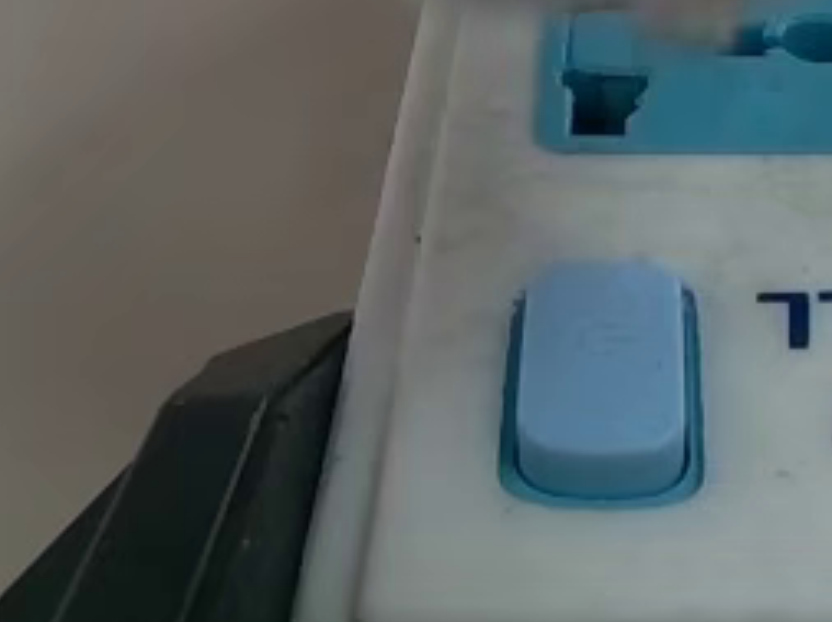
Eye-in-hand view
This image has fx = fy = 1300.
Estimate how far from the lens the pale blue rocker switch is. In cm, please. A rough figure will do. Answer in JSON.
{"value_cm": 8}
